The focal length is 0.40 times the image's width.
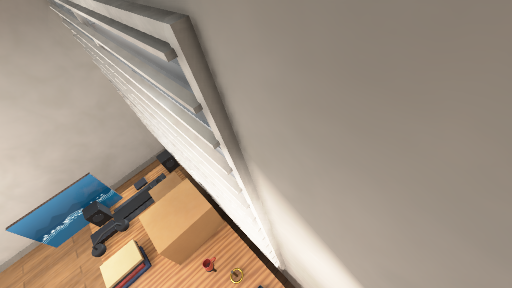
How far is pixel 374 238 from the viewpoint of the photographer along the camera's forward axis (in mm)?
351

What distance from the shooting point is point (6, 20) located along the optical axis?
198.3 cm

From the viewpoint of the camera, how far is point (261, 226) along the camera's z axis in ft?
3.134

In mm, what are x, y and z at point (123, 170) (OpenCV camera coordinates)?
(-2083, 417, 3424)

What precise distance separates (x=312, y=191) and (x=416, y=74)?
293 millimetres

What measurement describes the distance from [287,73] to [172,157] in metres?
2.341

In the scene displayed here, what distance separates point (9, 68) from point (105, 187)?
148.3 cm

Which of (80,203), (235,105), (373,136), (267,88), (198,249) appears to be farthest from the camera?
(80,203)

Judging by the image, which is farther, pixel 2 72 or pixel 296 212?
pixel 2 72

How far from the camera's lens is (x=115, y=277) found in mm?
1707

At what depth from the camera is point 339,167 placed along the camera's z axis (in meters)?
0.297

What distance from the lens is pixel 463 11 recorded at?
0.118 meters

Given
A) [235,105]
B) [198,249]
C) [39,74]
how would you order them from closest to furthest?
[235,105] → [198,249] → [39,74]

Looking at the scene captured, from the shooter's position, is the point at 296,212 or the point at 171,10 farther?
the point at 296,212

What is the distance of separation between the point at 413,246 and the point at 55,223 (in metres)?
2.742

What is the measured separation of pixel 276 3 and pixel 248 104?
0.621ft

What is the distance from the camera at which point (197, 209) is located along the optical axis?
1.709 m

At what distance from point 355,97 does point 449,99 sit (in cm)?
7.0

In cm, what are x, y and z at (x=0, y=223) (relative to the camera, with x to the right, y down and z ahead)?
(-311.4, 96.9, 265.5)

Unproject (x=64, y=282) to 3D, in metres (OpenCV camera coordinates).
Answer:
(-2.319, 1.677, 2.637)

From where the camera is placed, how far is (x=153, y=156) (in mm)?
3652

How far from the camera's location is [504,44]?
0.377ft
